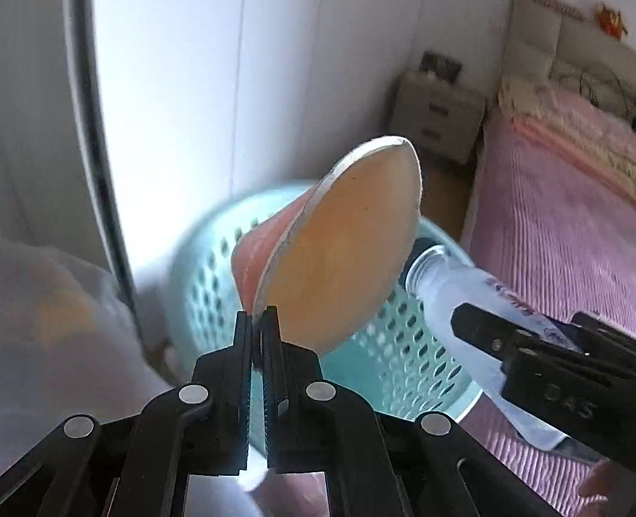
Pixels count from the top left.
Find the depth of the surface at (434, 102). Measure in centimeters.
176.9 centimeters
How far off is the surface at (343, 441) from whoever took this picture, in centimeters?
6.6 centimeters
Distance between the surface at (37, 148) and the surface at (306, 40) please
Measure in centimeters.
72.0 centimeters
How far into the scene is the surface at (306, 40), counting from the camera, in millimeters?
855 millimeters
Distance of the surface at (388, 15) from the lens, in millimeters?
1328 millimeters
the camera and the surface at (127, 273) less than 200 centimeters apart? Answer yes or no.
yes
